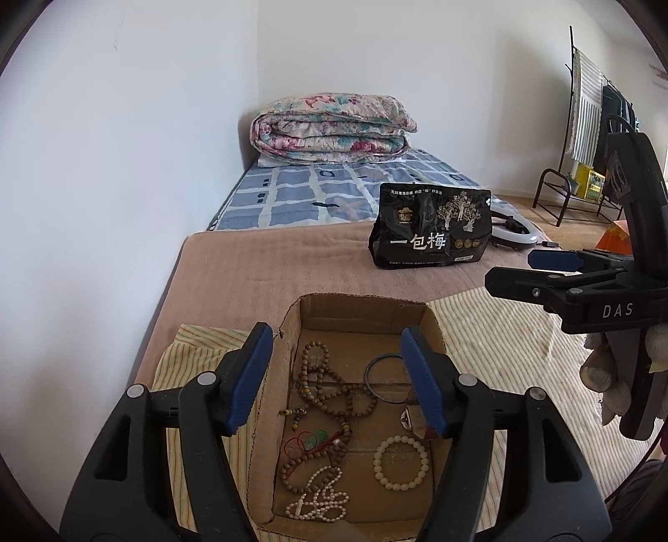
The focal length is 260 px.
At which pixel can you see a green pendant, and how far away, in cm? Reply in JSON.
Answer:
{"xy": [311, 438], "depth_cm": 21.5}

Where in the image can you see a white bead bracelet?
(401,463)

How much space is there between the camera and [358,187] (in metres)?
0.83

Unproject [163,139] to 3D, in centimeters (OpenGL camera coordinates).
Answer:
(-33.0, 23.8, -37.0)

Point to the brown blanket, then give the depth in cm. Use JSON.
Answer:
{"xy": [272, 271], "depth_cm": 44.5}

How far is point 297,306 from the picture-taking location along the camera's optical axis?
29.8 centimetres

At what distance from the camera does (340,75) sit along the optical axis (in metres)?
1.23

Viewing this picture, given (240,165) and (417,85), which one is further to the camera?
(417,85)

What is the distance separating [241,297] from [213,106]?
0.62 metres

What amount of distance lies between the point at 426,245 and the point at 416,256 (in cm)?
2.7

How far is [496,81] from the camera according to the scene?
1239 mm

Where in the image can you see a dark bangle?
[386,377]

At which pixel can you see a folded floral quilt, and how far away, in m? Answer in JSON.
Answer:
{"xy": [330, 129], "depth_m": 1.007}

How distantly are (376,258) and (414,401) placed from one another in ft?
0.88

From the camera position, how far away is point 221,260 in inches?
18.13

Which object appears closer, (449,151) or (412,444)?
(412,444)

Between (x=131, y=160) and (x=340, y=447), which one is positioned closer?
(x=340, y=447)

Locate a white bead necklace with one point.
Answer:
(320, 496)

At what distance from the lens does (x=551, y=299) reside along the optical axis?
0.10 meters

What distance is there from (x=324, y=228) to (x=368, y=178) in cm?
45.3

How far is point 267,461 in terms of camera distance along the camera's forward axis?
0.564 feet

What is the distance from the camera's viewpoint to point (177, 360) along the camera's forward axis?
0.28 m

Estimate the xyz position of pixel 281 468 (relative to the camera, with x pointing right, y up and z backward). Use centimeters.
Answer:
(-5.1, -19.6, -18.3)
